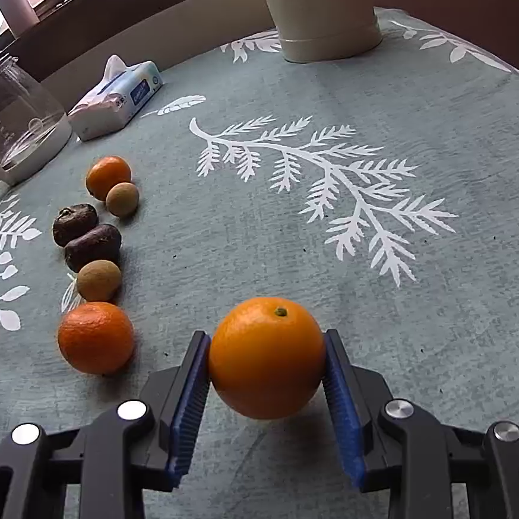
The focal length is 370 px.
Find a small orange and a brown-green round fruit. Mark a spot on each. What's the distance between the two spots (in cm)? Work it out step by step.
Small orange: at (267, 349), depth ≈ 9.9 cm
Brown-green round fruit: at (98, 279), depth ≈ 20.1 cm
Offset across the image ≈ 10.0 cm
Depth offset = 20.1 − 9.9 = 10.2 cm
Total distance = √(offset across the image² + depth offset²) = √(10.0² + 10.2²) = 14.3 cm
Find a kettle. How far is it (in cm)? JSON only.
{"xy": [19, 124], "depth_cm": 45.9}
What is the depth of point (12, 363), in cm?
20.2
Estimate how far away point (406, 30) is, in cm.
36.6
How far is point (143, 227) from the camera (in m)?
0.250
